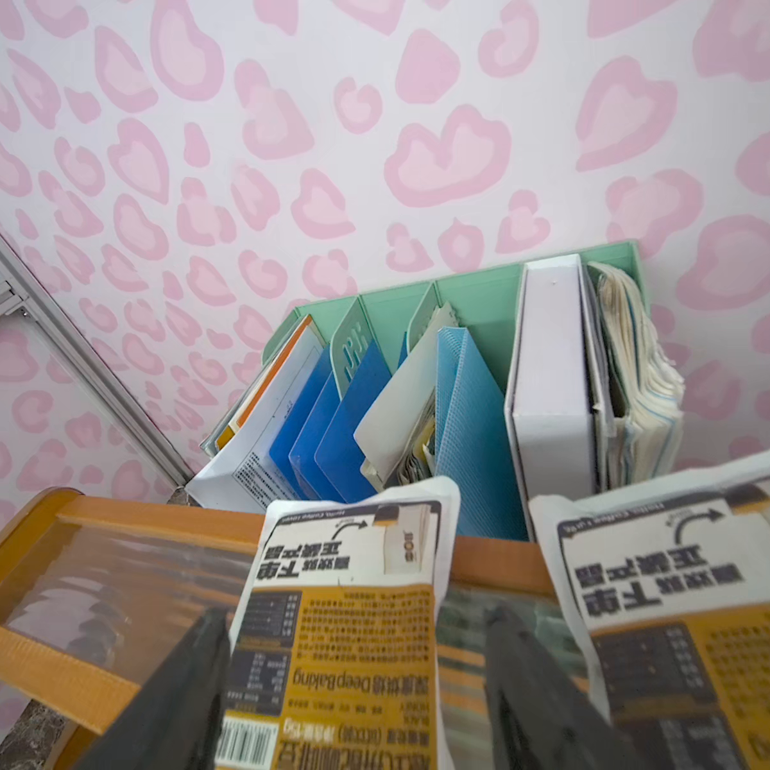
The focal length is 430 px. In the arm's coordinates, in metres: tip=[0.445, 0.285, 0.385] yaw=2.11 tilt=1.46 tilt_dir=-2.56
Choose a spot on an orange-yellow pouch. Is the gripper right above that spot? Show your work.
Orange-yellow pouch: pixel (342, 634)
Where the gripper would land: (428, 740)
Offset right in the picture ≈ -0.025 m
Offset up in the picture ≈ 0.032 m
Picture right, in the arm's axes = (cos(yaw), sin(yaw)) = (cos(2.11), sin(2.11)) = (-0.513, 0.858)
Picture up, in the arm's axes = (-sin(yaw), cos(yaw)) = (-0.858, -0.513)
Move = offset right * picture right + offset up * picture up = -0.025 * (-0.513, 0.858) + 0.032 * (-0.858, -0.513) = (-0.015, -0.038) m
Goal = tip + move = (0.445, 0.285) + (-0.015, -0.038) = (0.430, 0.247) m
Length of the move = sqrt((-0.015)^2 + (-0.038)^2) = 0.041 m
Lined up (within 0.02 m)? 0.041 >= 0.02, so no
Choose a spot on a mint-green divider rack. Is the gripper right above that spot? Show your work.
Mint-green divider rack: pixel (475, 286)
Where the gripper would land: (428, 740)
Offset right in the picture ≈ 0.082 m
Offset up in the picture ≈ 0.328 m
Picture right, in the arm's axes = (cos(yaw), sin(yaw)) = (cos(2.11), sin(2.11)) = (-0.513, 0.858)
Picture up, in the arm's axes = (-sin(yaw), cos(yaw)) = (-0.858, -0.513)
Move = offset right * picture right + offset up * picture up = 0.082 * (-0.513, 0.858) + 0.328 * (-0.858, -0.513) = (-0.323, -0.098) m
Goal = tip + move = (0.445, 0.285) + (-0.323, -0.098) = (0.122, 0.187) m
Length of the move = sqrt((-0.323)^2 + (-0.098)^2) = 0.338 m
Lined up (within 0.02 m)? 0.338 >= 0.02, so no
